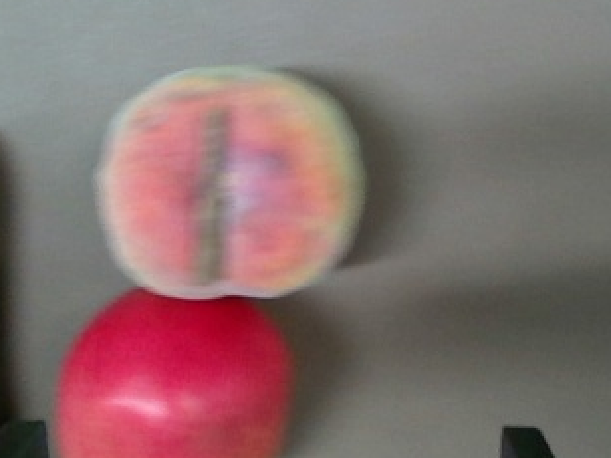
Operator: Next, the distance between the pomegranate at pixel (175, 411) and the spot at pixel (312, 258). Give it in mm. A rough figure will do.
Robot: The distance is about 62 millimeters.
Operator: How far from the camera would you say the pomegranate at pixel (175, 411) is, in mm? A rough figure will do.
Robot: 235 millimeters.
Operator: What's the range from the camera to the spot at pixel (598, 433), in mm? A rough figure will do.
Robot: 282 millimeters from the camera.
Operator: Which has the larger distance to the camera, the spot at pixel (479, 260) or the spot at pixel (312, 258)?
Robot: The spot at pixel (479, 260), I'd say.
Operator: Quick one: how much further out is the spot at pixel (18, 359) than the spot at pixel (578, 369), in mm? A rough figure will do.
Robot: I'd say 42 millimeters.
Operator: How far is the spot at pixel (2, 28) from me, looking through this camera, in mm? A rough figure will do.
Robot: Maybe 288 millimeters.
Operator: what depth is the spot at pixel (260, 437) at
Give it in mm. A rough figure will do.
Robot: Maybe 251 millimeters.
